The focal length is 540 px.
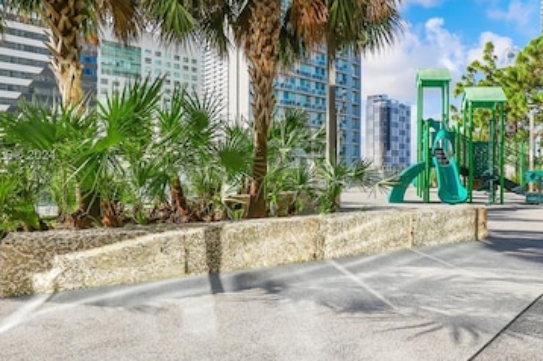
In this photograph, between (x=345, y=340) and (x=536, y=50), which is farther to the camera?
(x=536, y=50)

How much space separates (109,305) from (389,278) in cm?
231

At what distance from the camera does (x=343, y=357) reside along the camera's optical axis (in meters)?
2.86

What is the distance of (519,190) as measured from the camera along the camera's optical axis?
15.3 meters

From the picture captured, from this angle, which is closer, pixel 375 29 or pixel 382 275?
pixel 382 275

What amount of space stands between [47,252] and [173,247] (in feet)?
3.13

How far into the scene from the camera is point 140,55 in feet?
23.6

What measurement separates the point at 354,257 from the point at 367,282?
1.23 meters

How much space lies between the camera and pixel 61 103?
19.3 feet

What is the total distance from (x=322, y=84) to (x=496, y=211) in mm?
5586

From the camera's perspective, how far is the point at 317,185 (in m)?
6.77

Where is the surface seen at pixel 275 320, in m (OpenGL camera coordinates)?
(0.04, -0.91, -3.58)

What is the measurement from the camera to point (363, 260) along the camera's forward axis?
5.71m

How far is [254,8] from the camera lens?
21.2ft

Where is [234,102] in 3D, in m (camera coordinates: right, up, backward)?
(-0.47, 1.04, -7.18)

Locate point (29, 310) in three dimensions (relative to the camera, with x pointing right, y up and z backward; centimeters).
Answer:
(-163, -88, -400)

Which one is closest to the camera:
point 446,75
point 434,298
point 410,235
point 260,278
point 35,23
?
point 434,298

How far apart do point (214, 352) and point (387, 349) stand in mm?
939

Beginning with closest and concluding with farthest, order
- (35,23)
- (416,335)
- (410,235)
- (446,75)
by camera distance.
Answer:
1. (416,335)
2. (410,235)
3. (35,23)
4. (446,75)

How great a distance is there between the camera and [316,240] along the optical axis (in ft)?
18.6

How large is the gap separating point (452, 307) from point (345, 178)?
3.12m

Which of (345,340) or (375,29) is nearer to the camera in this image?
(345,340)

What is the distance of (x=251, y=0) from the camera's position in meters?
7.13
